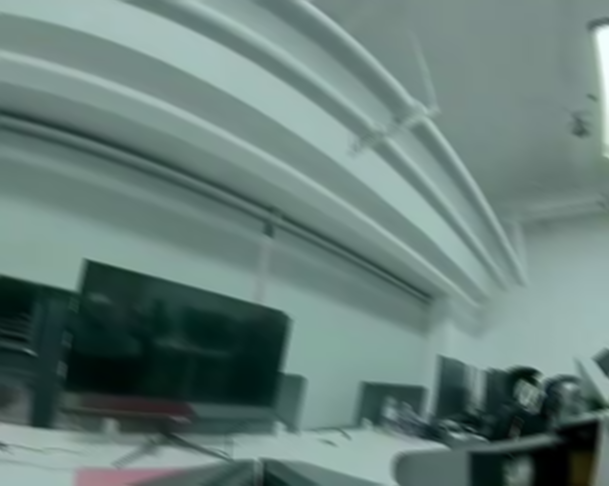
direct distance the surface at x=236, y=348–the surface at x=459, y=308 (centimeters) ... 266
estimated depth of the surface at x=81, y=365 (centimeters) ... 47
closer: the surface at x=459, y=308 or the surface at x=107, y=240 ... surface at x=107, y=240
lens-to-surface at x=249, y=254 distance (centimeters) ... 138
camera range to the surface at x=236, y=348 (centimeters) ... 75
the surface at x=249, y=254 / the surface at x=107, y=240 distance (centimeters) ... 66
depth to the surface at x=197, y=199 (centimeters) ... 126
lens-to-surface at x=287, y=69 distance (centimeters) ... 102
